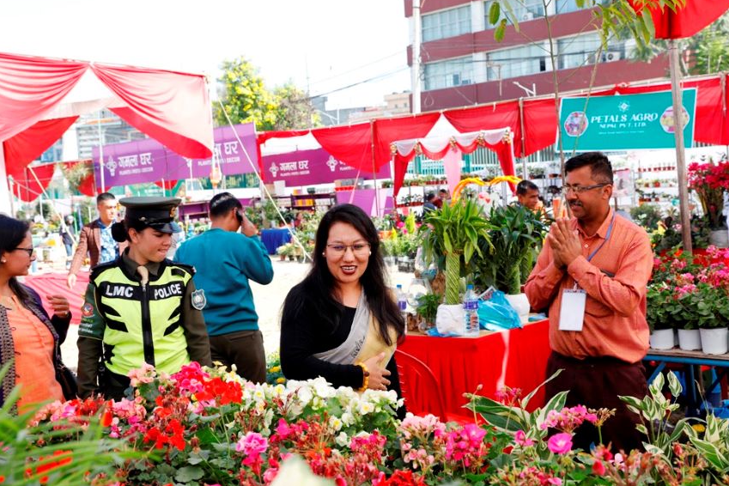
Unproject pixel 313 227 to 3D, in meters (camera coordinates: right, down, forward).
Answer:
(-1.20, -0.38, 16.51)

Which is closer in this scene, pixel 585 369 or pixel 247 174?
pixel 585 369

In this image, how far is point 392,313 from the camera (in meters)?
2.75

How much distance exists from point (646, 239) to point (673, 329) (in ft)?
4.12

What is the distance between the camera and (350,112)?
74.9 metres

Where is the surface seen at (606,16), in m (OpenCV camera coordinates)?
(1.05, -0.98, 3.00)

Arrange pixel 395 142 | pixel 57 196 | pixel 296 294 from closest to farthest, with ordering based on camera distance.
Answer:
pixel 296 294 → pixel 395 142 → pixel 57 196

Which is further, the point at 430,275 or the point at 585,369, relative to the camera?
the point at 430,275

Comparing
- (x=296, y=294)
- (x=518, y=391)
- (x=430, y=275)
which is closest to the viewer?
(x=518, y=391)

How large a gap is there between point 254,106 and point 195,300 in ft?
85.8

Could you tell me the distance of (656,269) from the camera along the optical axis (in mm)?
4486

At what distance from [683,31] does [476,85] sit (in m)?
30.7

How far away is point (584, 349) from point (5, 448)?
8.40 feet

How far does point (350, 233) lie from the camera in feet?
8.85

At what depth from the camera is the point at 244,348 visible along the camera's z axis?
433 cm

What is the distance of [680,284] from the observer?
4.03m

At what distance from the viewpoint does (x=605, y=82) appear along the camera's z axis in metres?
31.0

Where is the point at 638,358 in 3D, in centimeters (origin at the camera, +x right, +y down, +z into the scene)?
(116, 49, 292)

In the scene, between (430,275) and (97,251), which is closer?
(430,275)

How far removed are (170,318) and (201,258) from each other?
1402mm

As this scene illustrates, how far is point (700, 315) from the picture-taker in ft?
12.3

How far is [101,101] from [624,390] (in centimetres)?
634

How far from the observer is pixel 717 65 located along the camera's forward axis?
24541mm
